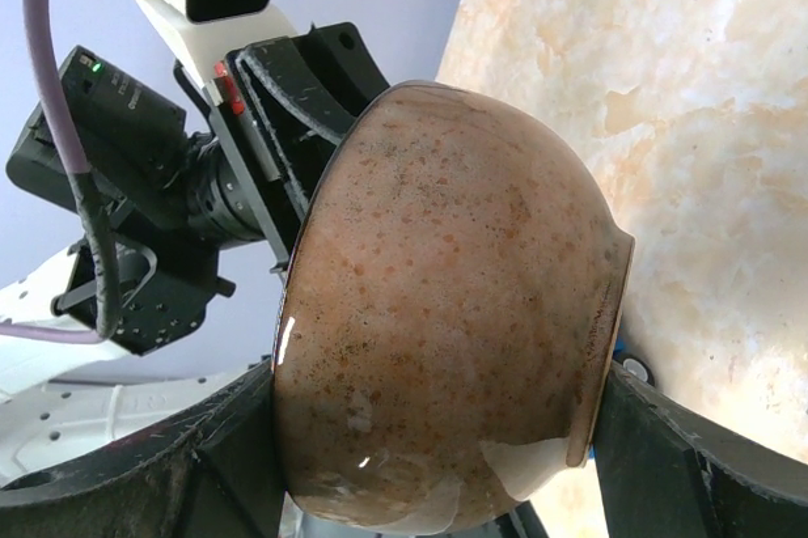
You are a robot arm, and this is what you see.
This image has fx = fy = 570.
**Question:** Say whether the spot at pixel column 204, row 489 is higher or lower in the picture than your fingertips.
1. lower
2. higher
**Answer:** 1

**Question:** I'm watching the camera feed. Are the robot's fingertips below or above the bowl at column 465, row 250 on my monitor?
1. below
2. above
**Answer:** 1

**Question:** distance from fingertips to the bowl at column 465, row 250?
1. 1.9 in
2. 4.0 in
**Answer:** 1

